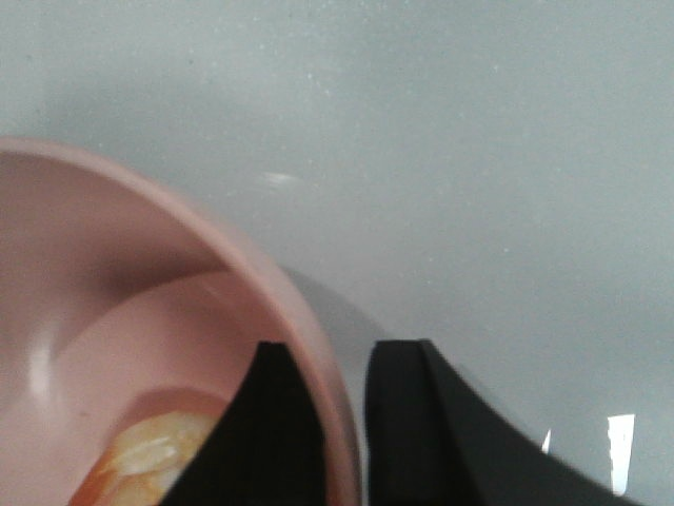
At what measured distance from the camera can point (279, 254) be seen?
146 mm

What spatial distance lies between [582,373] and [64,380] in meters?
0.142

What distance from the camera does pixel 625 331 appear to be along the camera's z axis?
125 millimetres

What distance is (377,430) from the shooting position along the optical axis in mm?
86

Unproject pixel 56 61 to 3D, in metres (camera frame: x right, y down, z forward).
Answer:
(-0.086, -0.054, 0.157)

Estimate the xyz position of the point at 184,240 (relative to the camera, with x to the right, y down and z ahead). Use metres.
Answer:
(-0.042, 0.000, 0.139)

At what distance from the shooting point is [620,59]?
12.2cm

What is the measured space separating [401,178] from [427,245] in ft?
0.062

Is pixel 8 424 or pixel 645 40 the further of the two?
pixel 8 424

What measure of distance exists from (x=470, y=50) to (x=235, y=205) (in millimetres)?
76

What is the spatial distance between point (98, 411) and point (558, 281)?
0.436 feet

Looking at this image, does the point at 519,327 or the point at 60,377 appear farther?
the point at 60,377

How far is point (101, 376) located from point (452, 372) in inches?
4.26

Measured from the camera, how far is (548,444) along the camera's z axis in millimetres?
132

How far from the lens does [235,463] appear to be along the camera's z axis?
2.90 inches

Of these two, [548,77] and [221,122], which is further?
[221,122]

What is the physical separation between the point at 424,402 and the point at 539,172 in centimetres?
6.9

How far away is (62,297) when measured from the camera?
146mm

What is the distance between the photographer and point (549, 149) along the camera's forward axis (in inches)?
5.01

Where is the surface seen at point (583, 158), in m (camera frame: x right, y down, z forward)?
(0.059, -0.020, 0.126)

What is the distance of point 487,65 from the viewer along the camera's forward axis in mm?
130
